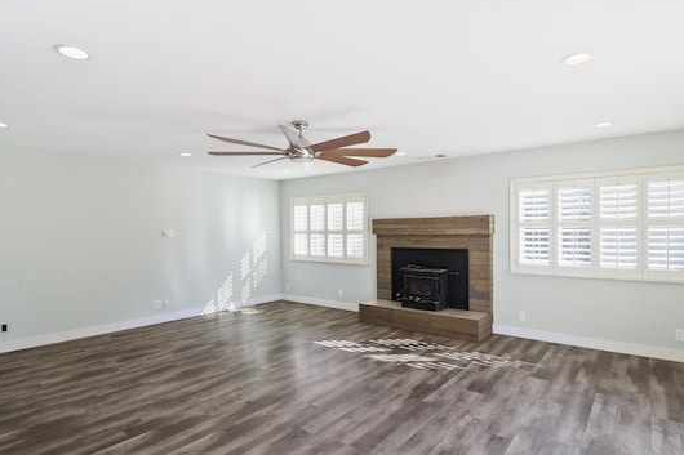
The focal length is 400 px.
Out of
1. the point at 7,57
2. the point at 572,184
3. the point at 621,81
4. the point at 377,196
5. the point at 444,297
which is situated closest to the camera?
the point at 7,57

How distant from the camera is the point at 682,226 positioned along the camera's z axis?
13.7ft

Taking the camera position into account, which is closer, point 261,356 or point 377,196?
point 261,356

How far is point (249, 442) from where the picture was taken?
8.73ft

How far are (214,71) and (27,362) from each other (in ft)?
13.4

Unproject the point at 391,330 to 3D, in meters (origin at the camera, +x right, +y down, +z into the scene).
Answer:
(0.73, 1.52, 5.73)

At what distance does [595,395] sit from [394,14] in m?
3.47

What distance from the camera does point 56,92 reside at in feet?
10.2

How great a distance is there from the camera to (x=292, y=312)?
7.00 metres

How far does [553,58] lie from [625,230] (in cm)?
294

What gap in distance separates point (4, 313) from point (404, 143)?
210 inches

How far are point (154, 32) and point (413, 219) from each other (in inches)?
180

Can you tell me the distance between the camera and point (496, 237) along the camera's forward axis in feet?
17.9

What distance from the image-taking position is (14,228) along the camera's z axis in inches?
196

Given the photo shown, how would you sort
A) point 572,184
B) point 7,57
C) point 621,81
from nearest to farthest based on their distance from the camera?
1. point 7,57
2. point 621,81
3. point 572,184

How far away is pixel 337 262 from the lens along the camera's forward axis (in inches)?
288

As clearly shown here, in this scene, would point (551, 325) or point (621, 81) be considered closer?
point (621, 81)

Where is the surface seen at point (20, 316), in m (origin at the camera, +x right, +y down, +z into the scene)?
(-4.05, 1.13, 4.97)

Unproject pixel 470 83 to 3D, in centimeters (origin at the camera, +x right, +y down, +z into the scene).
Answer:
(95, -106, 296)

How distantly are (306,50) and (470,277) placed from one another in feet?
13.8

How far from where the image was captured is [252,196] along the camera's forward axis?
775 centimetres

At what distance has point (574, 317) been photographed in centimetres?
484

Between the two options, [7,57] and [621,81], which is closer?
[7,57]
